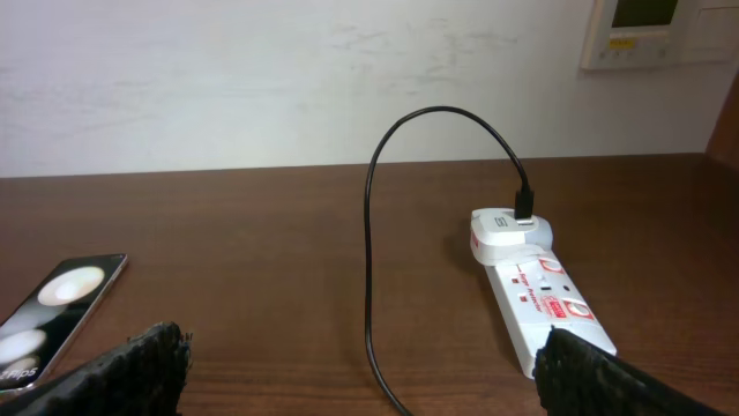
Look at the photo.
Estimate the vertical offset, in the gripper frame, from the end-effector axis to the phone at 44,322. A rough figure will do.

down by 16 centimeters

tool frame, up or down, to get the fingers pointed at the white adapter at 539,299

down

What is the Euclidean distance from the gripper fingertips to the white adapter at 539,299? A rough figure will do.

27 centimeters

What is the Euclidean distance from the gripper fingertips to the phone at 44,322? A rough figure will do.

39 centimeters

